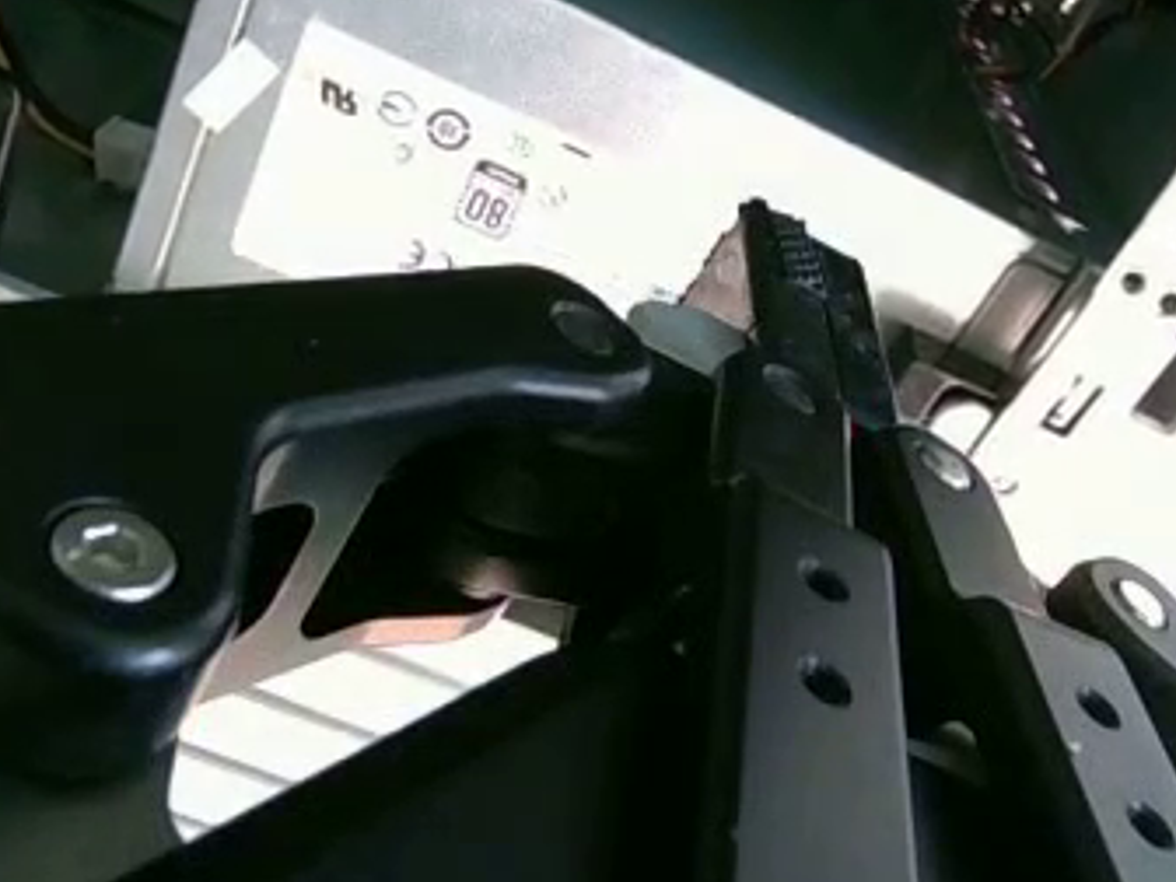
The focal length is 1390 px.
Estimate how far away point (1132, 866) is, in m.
0.077
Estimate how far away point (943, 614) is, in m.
0.102
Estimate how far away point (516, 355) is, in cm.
10.4
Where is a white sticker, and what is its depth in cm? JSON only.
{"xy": [390, 169], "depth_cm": 21.6}
